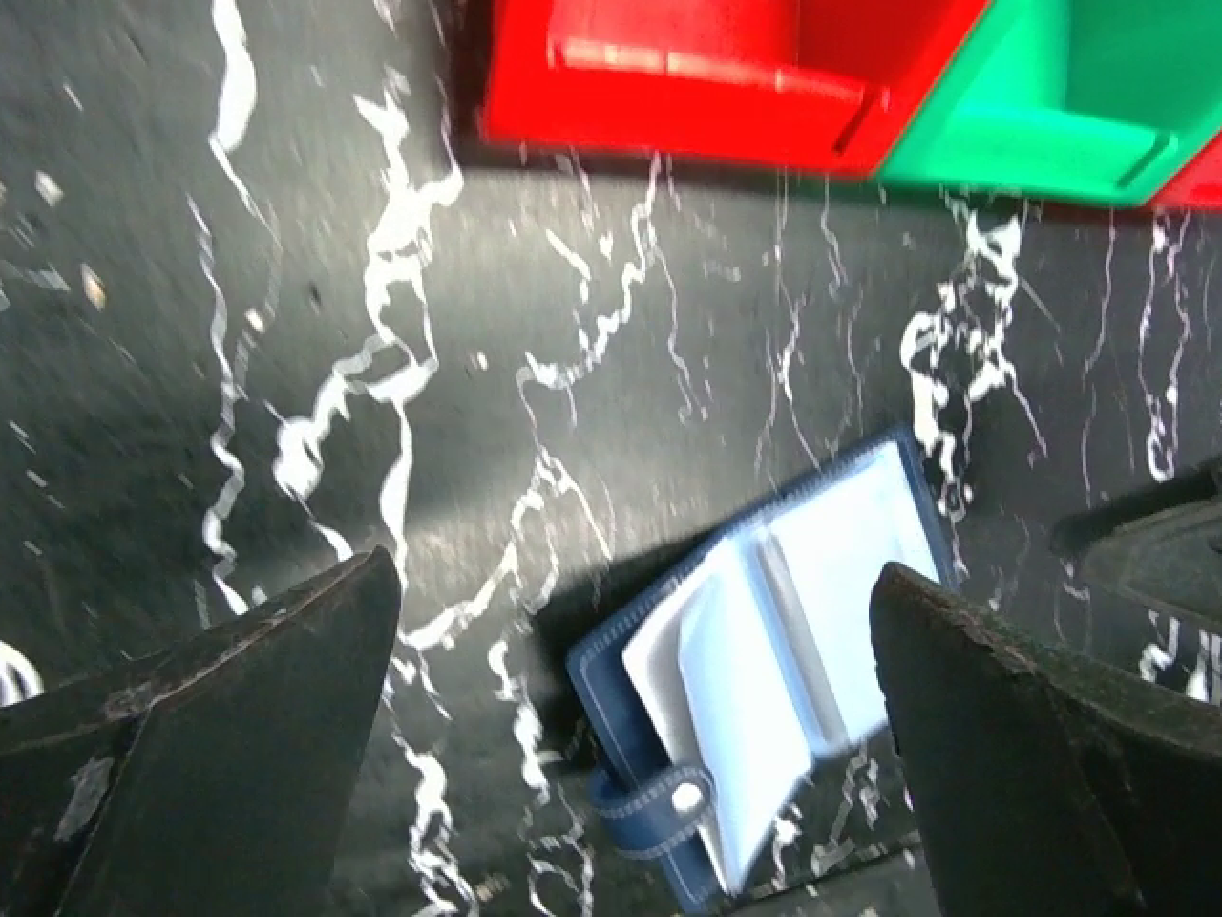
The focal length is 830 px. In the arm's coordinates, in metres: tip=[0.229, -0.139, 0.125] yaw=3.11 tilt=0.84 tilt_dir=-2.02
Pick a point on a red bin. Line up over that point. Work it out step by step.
Red bin: pixel (736, 81)
Going straight down, the gripper lands at: (482, 481)
Error right in the image ≈ 0.056 m
Error up in the image ≈ 0.108 m
Image right, in the arm's axes = (cos(yaw), sin(yaw)) = (cos(3.11), sin(3.11)) = (-1.000, 0.032)
Image up, in the arm's axes = (-sin(yaw), cos(yaw)) = (-0.032, -1.000)
Move = error right × image right + error up × image up = 0.056 × (-1.000, 0.032) + 0.108 × (-0.032, -1.000) = (-0.059, -0.106) m
Goal = tip + move = (0.229, -0.139) + (-0.059, -0.106) = (0.170, -0.245) m
Length of the move = √((-0.059)² + (-0.106)²) = 0.121 m
Lined up before the move (within 0.02 m)? 0.121 ≥ 0.02, so no
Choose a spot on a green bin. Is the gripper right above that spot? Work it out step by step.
Green bin: pixel (1091, 86)
Going straight down, the gripper lands at: (482, 481)
Error right in the image ≈ 0.224 m
Error up in the image ≈ 0.136 m
Image right, in the arm's axes = (cos(yaw), sin(yaw)) = (cos(3.11), sin(3.11)) = (-1.000, 0.032)
Image up, in the arm's axes = (-sin(yaw), cos(yaw)) = (-0.032, -1.000)
Move = error right × image right + error up × image up = 0.224 × (-1.000, 0.032) + 0.136 × (-0.032, -1.000) = (-0.228, -0.129) m
Goal = tip + move = (0.229, -0.139) + (-0.228, -0.129) = (0.001, -0.268) m
Length of the move = √((-0.228)² + (-0.129)²) = 0.262 m
Lined up (within 0.02 m)? 0.262 ≥ 0.02, so no
